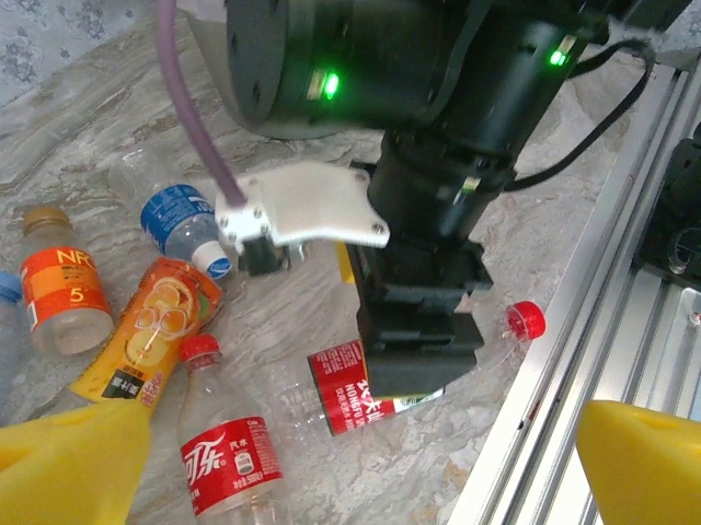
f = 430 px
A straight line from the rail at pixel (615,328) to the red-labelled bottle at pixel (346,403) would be 26.1 centimeters long.
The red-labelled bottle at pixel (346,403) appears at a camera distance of 30.2 centimeters.
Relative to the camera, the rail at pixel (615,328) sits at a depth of 38.8 centimeters.
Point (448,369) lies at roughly 21.1 centimeters from the camera.
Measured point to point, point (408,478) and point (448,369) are 16.3 centimeters apart.
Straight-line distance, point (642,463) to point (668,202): 47.1 centimeters.
